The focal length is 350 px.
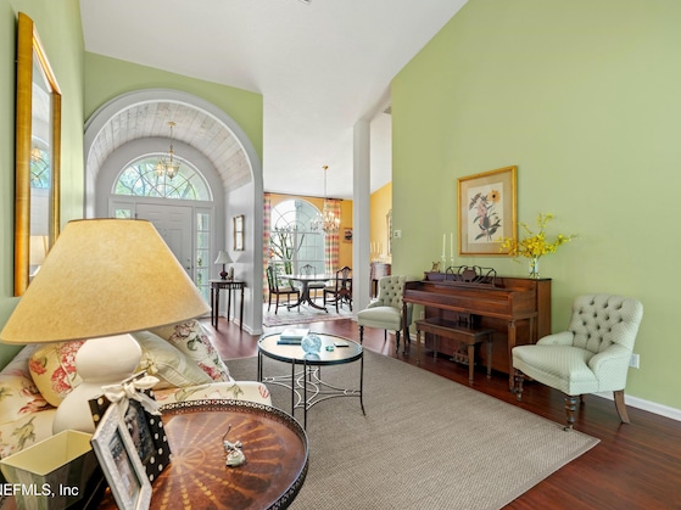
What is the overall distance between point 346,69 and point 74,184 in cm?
374

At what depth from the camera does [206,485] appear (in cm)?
92

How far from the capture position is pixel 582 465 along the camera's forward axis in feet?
6.85

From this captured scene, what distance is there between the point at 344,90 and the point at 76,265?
17.4 feet

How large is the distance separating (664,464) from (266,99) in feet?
18.9

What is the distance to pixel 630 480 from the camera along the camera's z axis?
1971 millimetres

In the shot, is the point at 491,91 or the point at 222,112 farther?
the point at 222,112

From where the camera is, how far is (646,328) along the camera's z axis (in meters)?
2.82

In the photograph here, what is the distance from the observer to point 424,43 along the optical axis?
189 inches

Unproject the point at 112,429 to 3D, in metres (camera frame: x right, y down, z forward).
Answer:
(-0.50, 0.38, 0.76)

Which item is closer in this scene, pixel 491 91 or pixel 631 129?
pixel 631 129

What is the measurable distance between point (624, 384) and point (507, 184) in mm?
2075

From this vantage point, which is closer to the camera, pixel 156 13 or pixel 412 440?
pixel 412 440

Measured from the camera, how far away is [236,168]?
18.9ft

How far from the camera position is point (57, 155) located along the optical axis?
2.03 meters

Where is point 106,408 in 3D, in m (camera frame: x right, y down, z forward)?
(-0.58, 0.38, 0.86)

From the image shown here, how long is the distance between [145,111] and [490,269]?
4.94 m

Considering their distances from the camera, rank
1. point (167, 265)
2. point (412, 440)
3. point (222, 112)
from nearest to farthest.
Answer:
point (167, 265) → point (412, 440) → point (222, 112)

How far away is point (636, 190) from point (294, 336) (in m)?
3.04

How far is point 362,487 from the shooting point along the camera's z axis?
1868mm

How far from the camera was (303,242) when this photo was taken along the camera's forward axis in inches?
401

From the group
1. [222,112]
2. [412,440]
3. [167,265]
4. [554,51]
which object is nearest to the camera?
[167,265]

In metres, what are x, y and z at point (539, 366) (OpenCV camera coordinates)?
(1.52, 0.86, 2.73)
